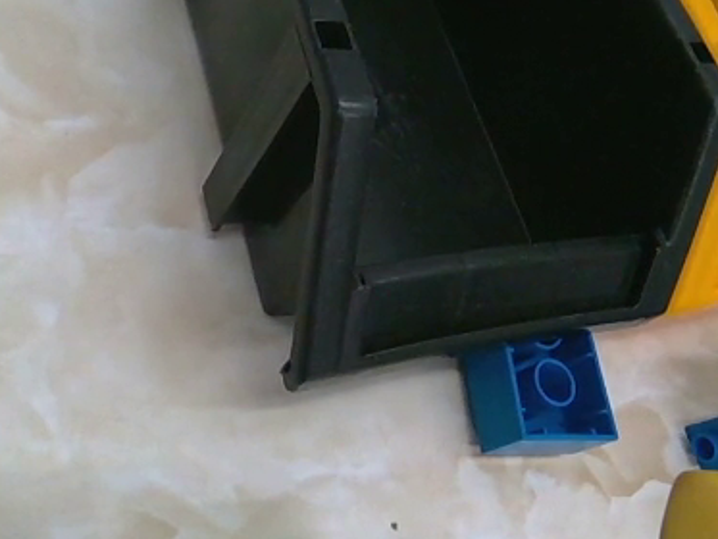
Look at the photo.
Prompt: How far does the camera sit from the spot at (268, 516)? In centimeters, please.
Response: approximately 18.3 centimeters

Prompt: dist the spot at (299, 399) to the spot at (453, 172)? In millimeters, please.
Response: approximately 99 millimeters

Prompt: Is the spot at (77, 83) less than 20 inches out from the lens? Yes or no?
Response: yes

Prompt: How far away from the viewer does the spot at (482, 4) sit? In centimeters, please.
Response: approximately 26.3 centimeters

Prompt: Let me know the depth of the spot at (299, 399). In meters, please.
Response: approximately 0.199 meters

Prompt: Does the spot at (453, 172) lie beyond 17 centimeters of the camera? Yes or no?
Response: yes

